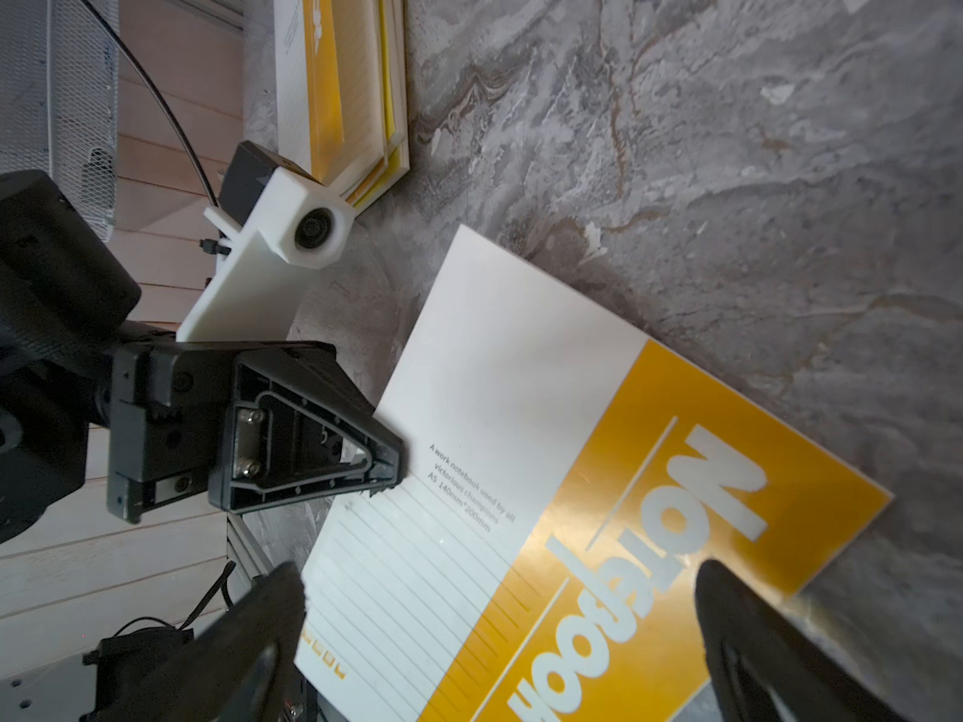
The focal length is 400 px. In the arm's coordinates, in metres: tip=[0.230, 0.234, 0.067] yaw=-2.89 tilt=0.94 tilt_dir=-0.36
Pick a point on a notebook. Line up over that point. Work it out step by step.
Notebook: at (499, 588)
Spot straight below the gripper: (616, 533)
Error right in the picture ≈ -0.041 m
Error up in the picture ≈ -0.027 m
Picture right, in the arm's axes = (cos(yaw), sin(yaw)) = (cos(-2.89), sin(-2.89)) = (-0.969, -0.249)
Picture up, in the arm's axes = (-sin(yaw), cos(yaw)) = (0.249, -0.969)
Move = error right × picture right + error up × picture up = -0.041 × (-0.969, -0.249) + (-0.027) × (0.249, -0.969) = (0.033, 0.036) m
Goal = tip + move = (0.230, 0.234) + (0.033, 0.036) = (0.263, 0.270) m
Distance to move = √(0.033² + 0.036²) = 0.049 m
Lined up before moving (within 0.02 m)? 0.049 ≥ 0.02, so no
